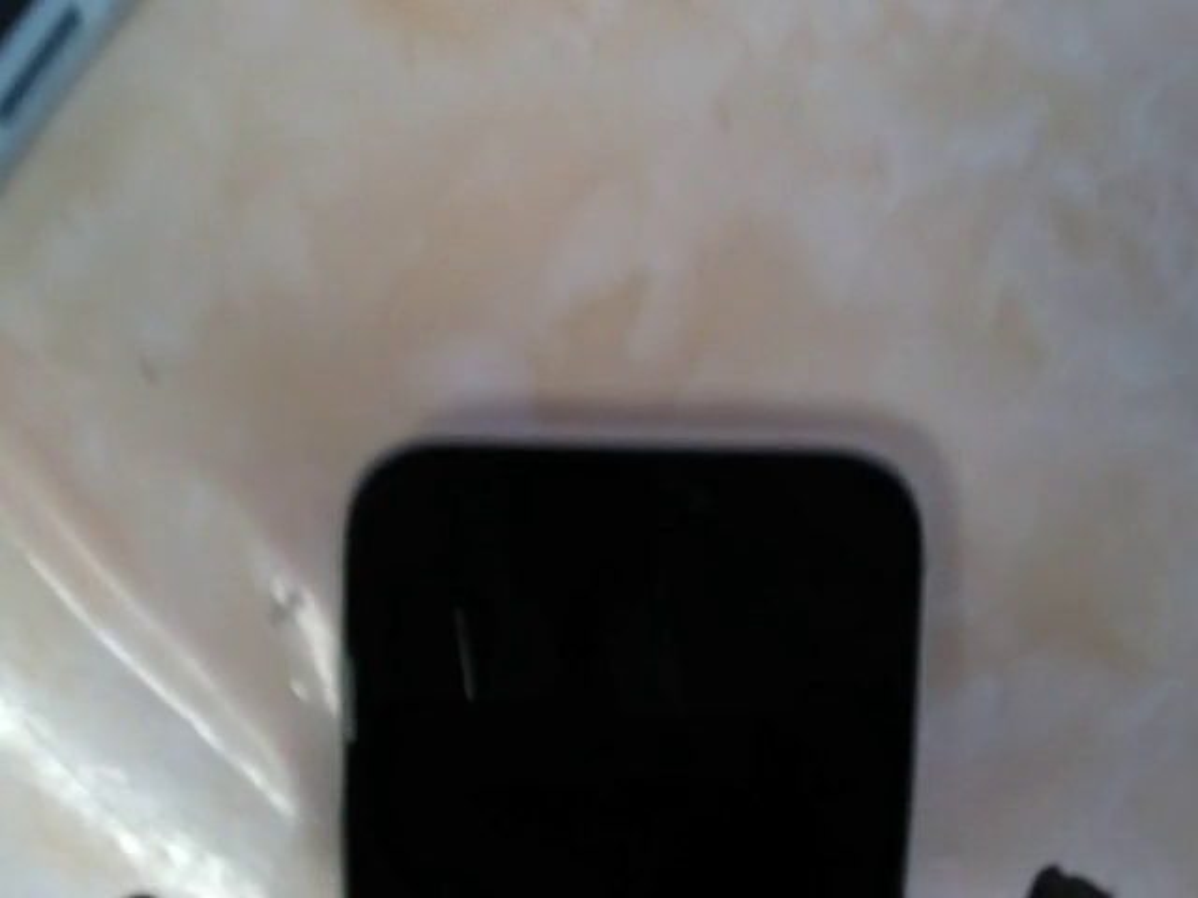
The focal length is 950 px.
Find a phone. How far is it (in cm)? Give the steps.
Position in the image: (633, 653)
Edge pixels: (347, 667), (916, 667)
Span in pixels = 916 - 347 = 569 px
Physical span: about 7.1 cm
Depth = focal length * physical span / span in pixels = 950 * 7.1 / 569 = 11.9 cm
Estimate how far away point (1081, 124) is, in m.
0.128
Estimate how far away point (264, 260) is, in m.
0.124
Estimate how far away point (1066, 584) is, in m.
0.124
